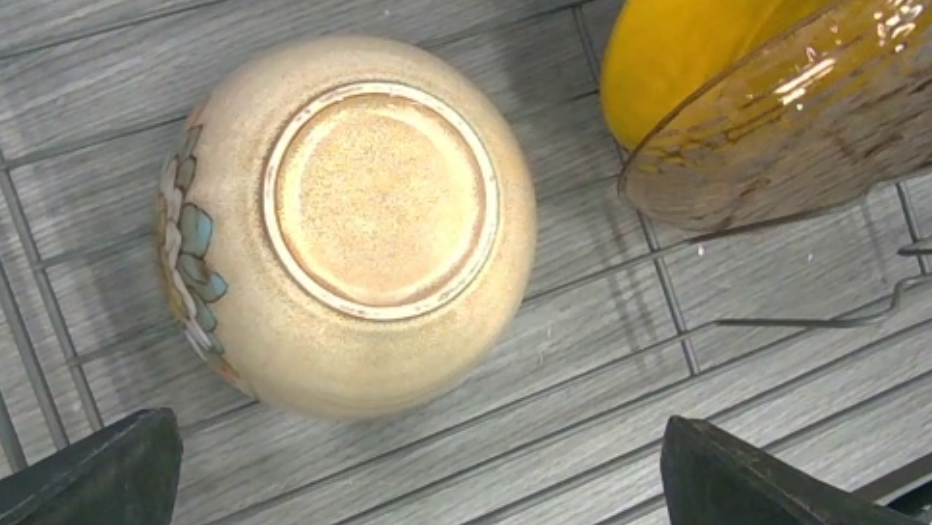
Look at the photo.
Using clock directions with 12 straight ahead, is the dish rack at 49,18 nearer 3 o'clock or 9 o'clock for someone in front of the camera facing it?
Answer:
3 o'clock
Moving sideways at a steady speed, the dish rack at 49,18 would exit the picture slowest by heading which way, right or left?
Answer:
right
